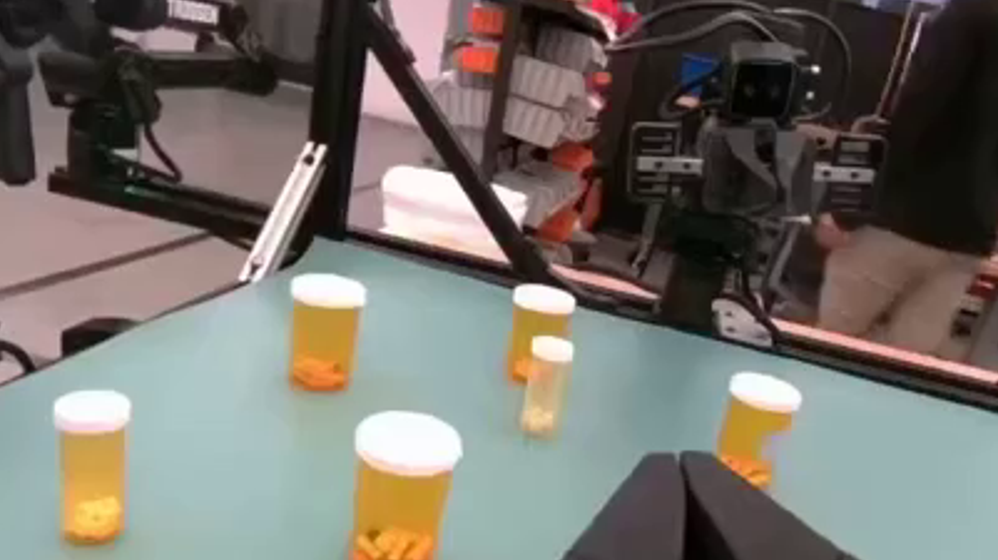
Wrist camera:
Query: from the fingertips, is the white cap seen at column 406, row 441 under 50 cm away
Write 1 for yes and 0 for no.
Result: 1
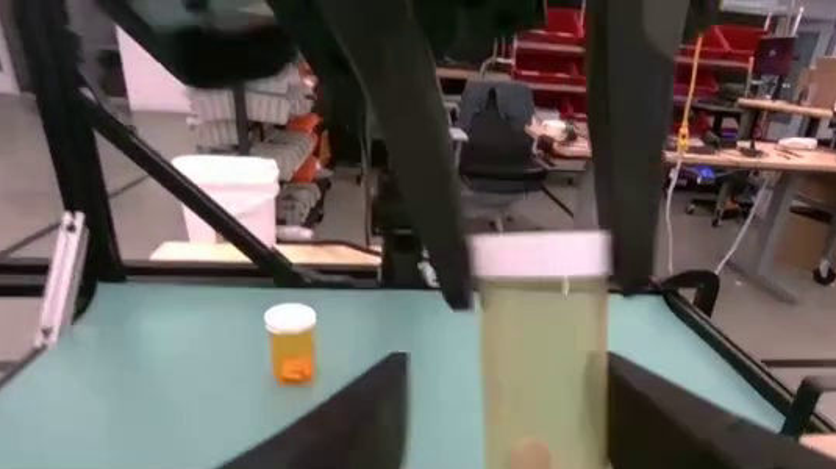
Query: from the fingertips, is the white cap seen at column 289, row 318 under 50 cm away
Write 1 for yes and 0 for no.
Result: 1
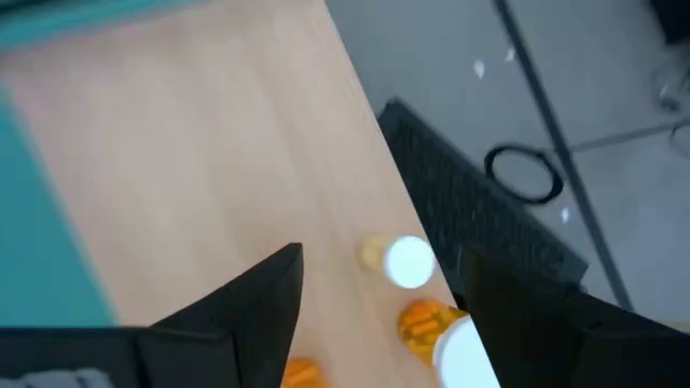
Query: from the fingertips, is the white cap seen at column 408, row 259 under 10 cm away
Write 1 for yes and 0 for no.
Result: 1
